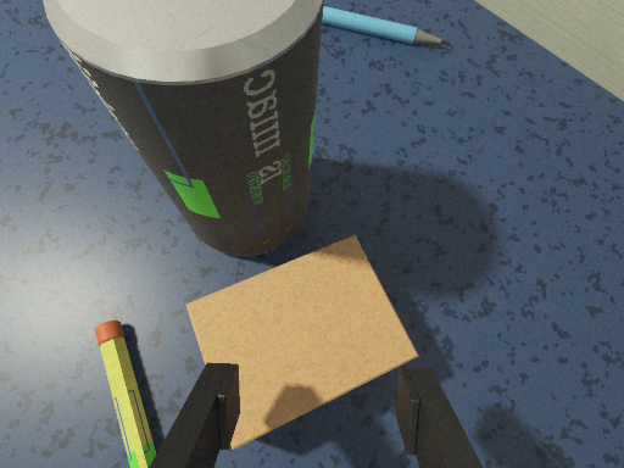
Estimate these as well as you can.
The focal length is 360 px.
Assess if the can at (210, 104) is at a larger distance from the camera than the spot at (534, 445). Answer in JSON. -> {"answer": false}
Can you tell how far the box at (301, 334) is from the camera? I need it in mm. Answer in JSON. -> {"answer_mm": 139}
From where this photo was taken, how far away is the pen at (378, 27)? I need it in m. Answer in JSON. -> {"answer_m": 0.239}
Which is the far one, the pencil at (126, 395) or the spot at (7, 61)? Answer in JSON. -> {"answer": "spot at (7, 61)"}
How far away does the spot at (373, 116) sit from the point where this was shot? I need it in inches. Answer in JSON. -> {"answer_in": 8.7}
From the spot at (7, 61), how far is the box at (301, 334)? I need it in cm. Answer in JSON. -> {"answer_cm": 25.5}
